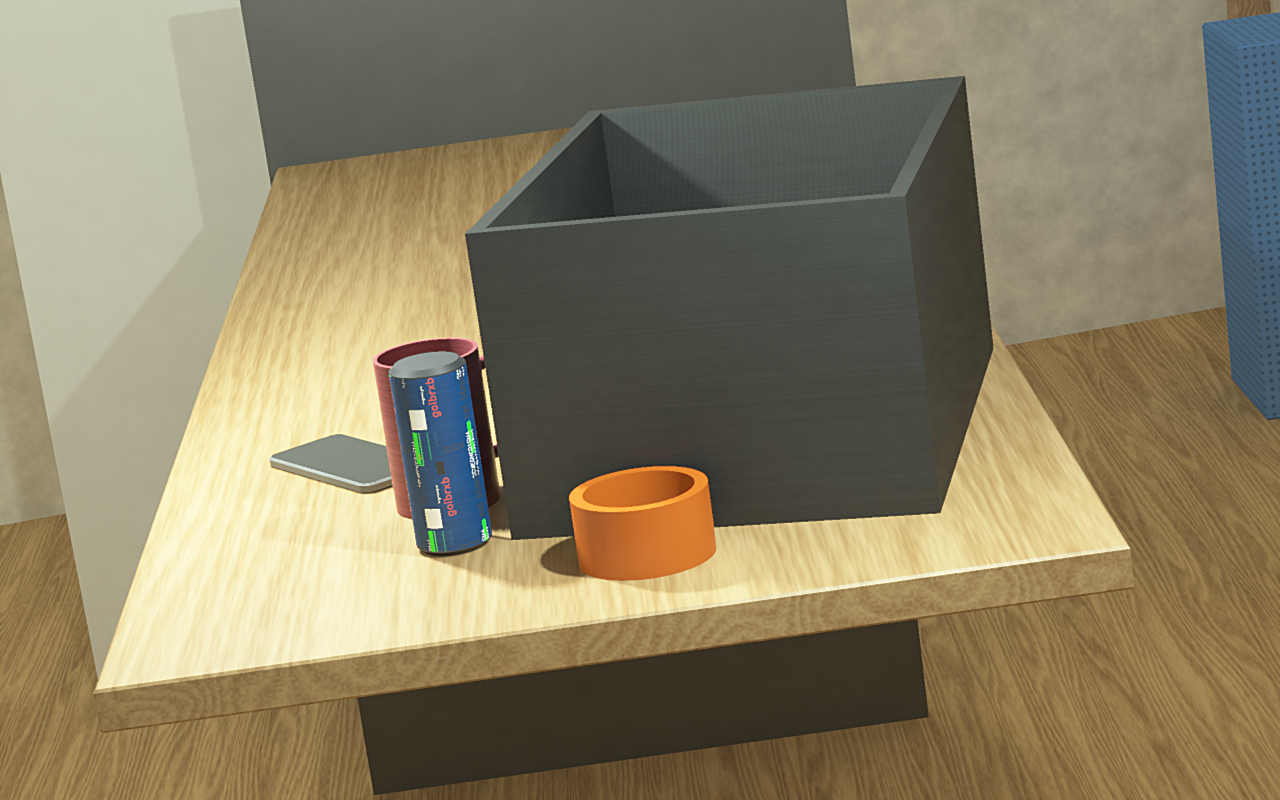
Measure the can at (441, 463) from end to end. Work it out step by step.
Actual size ≈ 14.0 cm
Endpoints: (424, 353), (456, 554)
Size in the image = √((456 − 424)² + (554 − 353)²) = 204 px
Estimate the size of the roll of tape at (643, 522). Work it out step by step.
Actual size ≈ 9.1 cm
Endpoints: (574, 533), (711, 513)
Size in the image = √((711 − 574)² + (533 − 513)²) = 138 px
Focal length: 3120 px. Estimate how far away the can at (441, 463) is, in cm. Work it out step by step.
Distance = focal length × actual size / size in the image = 3120 × 14.0 / 204 = 214.1 cm
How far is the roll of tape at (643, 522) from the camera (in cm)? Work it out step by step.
Distance = focal length × actual size / size in the image = 3120 × 9.1 / 138 = 205.7 cm
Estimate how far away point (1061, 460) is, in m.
2.177
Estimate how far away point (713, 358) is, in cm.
210.1
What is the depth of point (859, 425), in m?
2.095
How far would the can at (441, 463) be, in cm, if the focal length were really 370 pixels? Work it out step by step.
Distance = focal length × actual size / size in the image = 370 × 14.0 / 204 = 25.4 cm
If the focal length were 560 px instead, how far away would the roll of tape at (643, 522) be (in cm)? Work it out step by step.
Distance = focal length × actual size / size in the image = 560 × 9.1 / 138 = 36.9 cm
